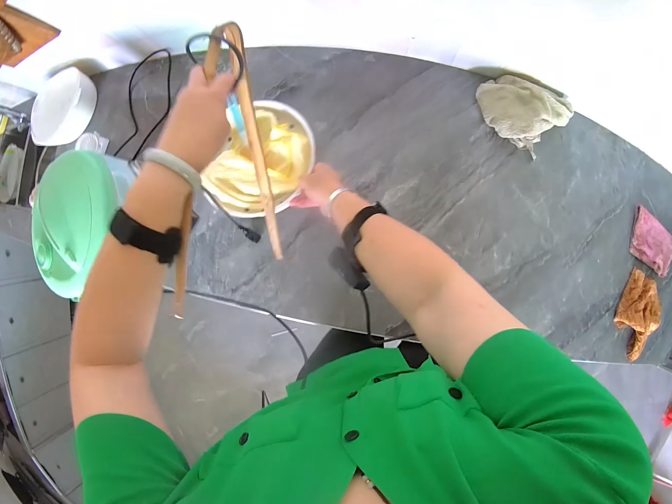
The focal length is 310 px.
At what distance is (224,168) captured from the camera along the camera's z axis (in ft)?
1.770

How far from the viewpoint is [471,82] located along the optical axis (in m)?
0.572

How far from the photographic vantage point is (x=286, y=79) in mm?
610

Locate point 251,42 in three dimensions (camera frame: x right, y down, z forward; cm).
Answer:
(-20.0, -51.5, 61.1)

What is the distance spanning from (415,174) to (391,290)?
0.324m

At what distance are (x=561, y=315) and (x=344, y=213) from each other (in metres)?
0.577

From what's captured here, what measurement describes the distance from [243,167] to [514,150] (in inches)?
22.22

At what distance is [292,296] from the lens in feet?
2.063

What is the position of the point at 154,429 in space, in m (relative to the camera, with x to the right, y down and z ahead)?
(-0.145, 0.143, 0.189)

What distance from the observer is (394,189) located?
1.975ft

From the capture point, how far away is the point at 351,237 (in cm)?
41.2

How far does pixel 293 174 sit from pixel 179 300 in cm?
35.9

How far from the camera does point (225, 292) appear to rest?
64.3 centimetres

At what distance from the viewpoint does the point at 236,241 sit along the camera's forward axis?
0.635 meters

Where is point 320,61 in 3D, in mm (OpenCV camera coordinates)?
(-31, -422, 597)

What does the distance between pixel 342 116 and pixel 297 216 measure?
23.0 cm

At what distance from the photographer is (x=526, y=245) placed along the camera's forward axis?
57.9 centimetres

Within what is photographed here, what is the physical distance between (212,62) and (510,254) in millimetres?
632
